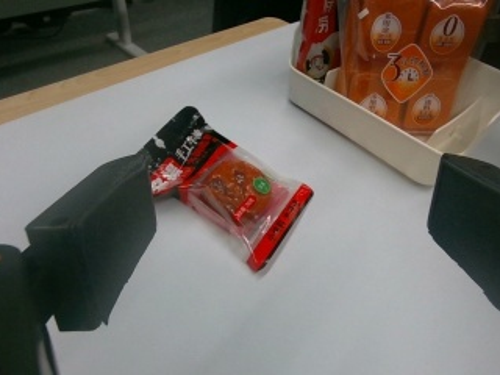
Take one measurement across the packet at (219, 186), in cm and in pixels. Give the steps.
Actual span: about 14.7 cm
Edge pixels: (150, 139), (287, 232)
Apparent span = sqrt((287 - 150)^2 + (232 - 139)^2) = 166 px
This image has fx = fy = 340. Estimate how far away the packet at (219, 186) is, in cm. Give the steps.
Depth = focal length * actual span / apparent span = 340 * 14.7 / 166 = 30.1 cm
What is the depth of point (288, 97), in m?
0.45
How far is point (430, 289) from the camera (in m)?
0.28
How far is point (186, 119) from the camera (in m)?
0.33
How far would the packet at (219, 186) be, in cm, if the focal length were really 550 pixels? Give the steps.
Depth = focal length * actual span / apparent span = 550 * 14.7 / 166 = 48.7 cm
